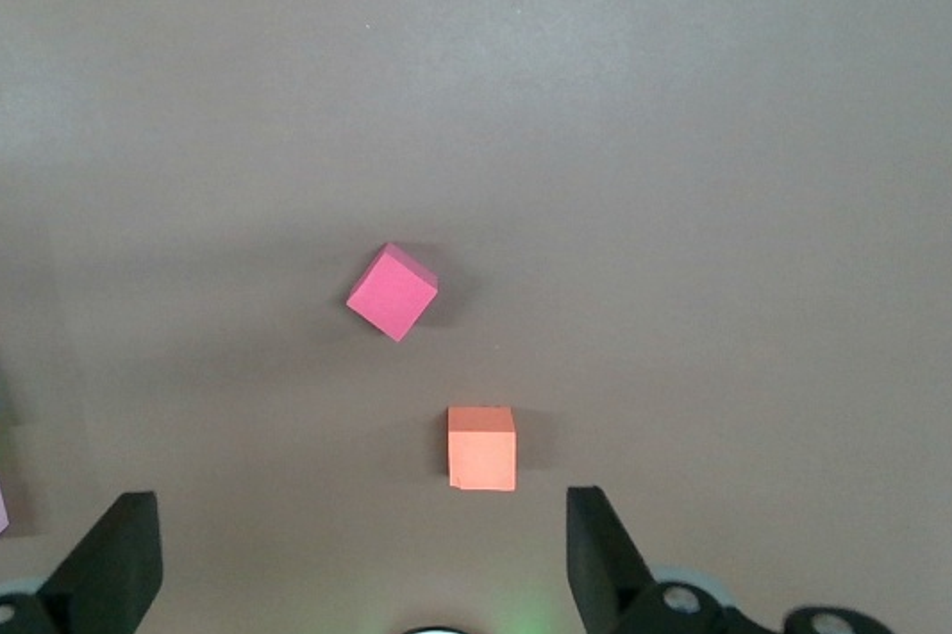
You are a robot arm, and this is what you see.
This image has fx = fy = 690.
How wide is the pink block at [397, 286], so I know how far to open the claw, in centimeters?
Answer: 6.2 cm
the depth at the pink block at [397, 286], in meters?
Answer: 0.613 m
